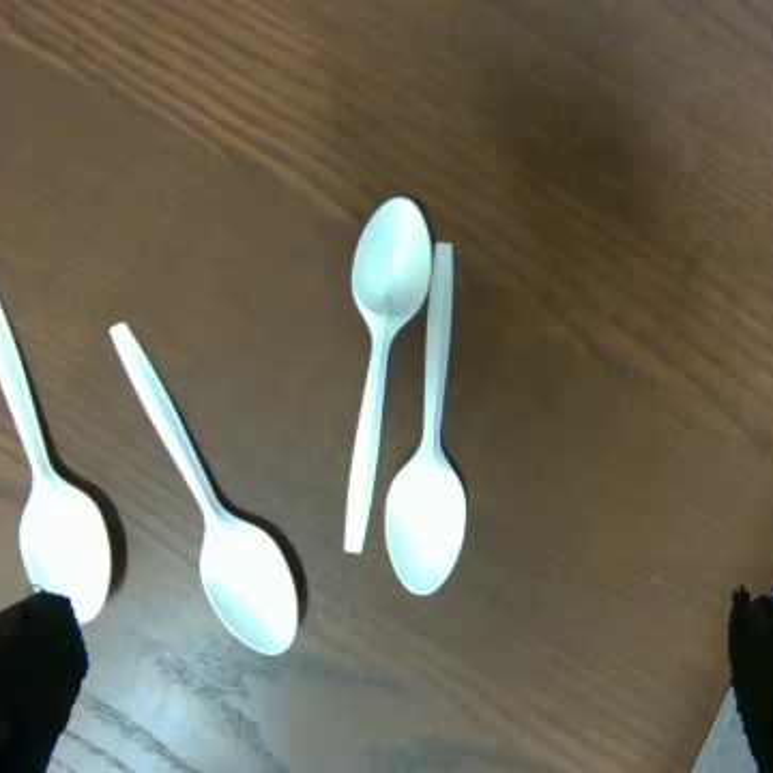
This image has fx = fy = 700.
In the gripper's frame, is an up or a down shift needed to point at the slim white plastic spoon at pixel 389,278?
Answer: Down.
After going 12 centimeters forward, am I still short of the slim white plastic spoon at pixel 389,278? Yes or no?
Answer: Yes.
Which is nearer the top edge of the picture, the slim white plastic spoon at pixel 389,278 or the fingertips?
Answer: The slim white plastic spoon at pixel 389,278.
